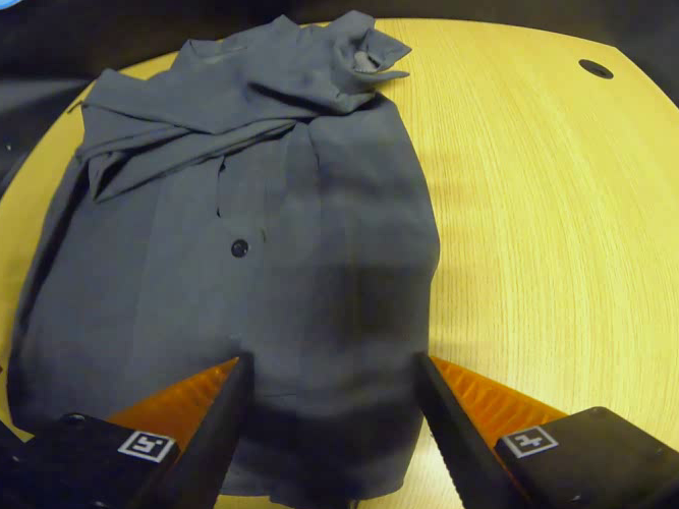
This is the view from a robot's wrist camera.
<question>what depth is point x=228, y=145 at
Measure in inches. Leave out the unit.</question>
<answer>10.3</answer>
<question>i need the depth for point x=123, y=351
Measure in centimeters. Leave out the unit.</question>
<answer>19.7</answer>
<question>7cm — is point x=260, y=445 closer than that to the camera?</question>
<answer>No</answer>
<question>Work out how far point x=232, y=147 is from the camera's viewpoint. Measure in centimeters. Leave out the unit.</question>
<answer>26.2</answer>
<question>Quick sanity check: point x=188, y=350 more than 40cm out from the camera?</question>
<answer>No</answer>
